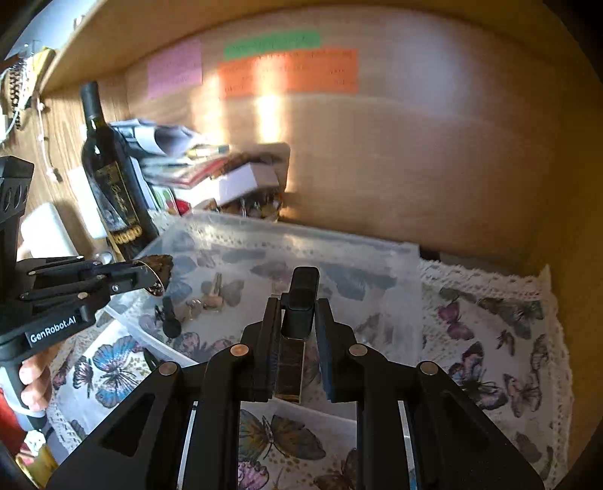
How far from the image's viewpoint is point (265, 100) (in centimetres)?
27.6

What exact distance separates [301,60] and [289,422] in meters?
0.385

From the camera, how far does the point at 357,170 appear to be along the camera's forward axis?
297 mm

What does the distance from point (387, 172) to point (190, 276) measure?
0.957 ft

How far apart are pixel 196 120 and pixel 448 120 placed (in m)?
0.380

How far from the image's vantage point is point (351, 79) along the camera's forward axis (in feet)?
0.732

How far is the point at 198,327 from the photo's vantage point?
8.53 inches

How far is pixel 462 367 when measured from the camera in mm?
162

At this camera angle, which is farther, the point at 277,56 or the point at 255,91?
the point at 255,91

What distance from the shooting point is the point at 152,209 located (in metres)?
0.299

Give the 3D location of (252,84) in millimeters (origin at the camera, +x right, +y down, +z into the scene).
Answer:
(-62, -234, 265)

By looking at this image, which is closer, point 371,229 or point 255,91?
point 255,91

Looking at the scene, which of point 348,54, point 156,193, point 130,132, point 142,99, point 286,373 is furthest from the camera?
point 142,99

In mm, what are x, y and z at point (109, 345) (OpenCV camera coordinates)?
(-217, 110, 187)

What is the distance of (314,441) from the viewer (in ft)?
0.432

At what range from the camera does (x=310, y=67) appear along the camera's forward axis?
0.747ft

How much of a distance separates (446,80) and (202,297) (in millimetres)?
390
